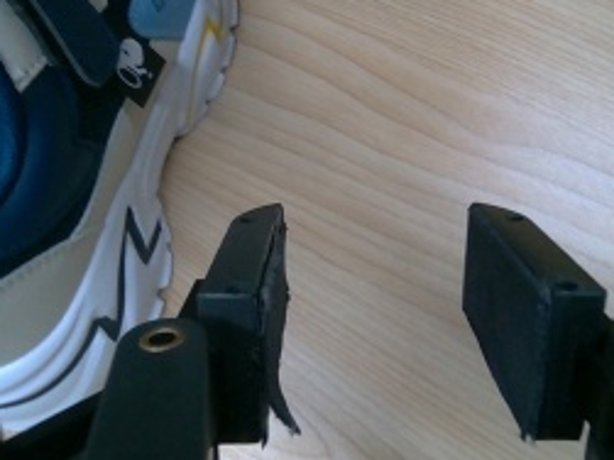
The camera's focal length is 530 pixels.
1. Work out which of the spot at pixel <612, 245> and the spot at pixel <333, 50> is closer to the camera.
Out of the spot at pixel <612, 245> and the spot at pixel <333, 50>, closest to the camera is the spot at pixel <612, 245>.
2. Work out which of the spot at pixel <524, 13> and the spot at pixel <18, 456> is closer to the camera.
Out of the spot at pixel <524, 13> and the spot at pixel <18, 456>, closest to the camera is the spot at pixel <18, 456>.
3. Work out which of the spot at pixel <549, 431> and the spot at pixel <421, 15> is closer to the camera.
Out of the spot at pixel <549, 431> and the spot at pixel <421, 15>, closest to the camera is the spot at pixel <549, 431>.
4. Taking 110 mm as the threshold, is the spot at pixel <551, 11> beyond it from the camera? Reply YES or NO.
YES
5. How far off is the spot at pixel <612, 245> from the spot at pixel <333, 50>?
A string stretched from the spot at pixel <333, 50> to the spot at pixel <612, 245> would measure 125 mm.
